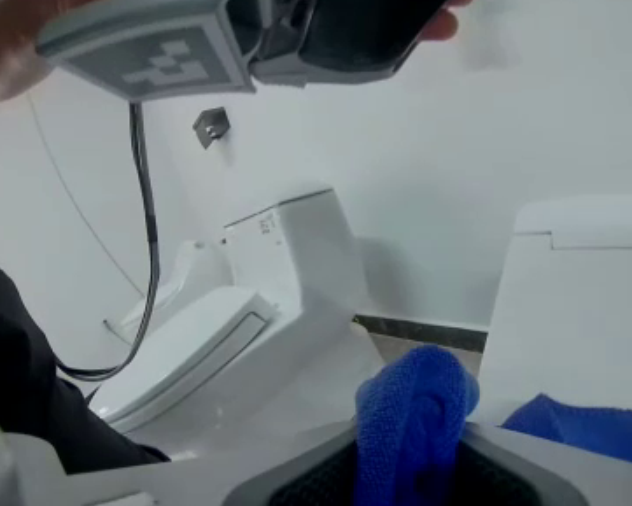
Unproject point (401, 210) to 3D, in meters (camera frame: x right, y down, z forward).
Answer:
(0.238, -0.125, 0.731)

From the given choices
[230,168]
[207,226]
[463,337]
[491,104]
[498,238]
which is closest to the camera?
[491,104]

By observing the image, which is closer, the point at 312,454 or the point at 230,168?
the point at 312,454

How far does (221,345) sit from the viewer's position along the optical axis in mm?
503

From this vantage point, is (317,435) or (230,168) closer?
(317,435)

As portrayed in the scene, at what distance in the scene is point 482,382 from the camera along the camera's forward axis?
4.97 inches

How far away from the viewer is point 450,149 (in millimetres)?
552

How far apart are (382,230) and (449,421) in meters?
0.77

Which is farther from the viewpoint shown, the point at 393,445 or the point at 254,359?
the point at 254,359

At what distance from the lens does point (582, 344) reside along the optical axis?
10.4 cm

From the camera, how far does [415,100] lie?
572mm

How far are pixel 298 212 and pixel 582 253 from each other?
534 mm

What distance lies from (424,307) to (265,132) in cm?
90.7

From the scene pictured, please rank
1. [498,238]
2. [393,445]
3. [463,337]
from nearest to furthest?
[393,445] → [498,238] → [463,337]

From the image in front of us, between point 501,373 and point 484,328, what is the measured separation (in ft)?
2.23

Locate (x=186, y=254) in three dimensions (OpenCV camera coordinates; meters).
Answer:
(-0.731, 0.000, 1.538)

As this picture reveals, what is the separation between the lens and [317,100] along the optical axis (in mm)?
806

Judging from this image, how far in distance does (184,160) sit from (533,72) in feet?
6.76

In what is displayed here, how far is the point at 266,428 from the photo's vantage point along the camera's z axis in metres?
0.56

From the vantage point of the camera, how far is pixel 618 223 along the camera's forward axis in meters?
0.18

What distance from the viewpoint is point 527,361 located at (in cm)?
11.9

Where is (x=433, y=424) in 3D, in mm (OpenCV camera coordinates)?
(37, 59, 73)

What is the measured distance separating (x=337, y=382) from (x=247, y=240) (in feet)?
1.51
